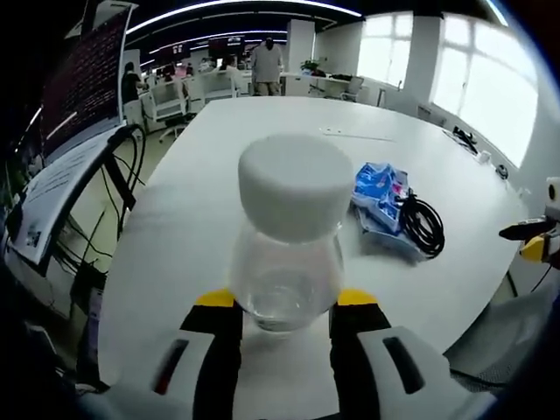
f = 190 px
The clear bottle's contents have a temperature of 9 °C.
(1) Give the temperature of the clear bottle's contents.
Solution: 9 °C
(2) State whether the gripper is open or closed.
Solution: The gripper is partly open, with its two fingers apart on either side of a clear bottle.
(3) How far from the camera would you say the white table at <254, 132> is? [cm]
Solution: 48.9cm
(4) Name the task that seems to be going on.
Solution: Gripping a clear bottle
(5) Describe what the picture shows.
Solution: A gripper with yellow-tipped fingers is at a clear bottle with a white lid over a white table, with a blue packet and a coiled black cable nearby and people in an office behind.
